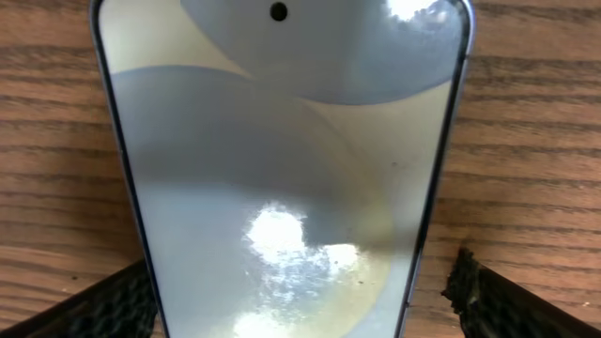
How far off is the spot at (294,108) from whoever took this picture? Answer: about 2.9 inches
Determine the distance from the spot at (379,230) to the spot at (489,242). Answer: about 1.4 inches
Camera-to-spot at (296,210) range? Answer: about 3.3 inches
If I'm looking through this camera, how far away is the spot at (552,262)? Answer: about 3.7 inches
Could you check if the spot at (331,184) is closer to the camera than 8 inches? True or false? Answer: true
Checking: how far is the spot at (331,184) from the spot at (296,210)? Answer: about 0.5 inches
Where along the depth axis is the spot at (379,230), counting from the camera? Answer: about 3.4 inches
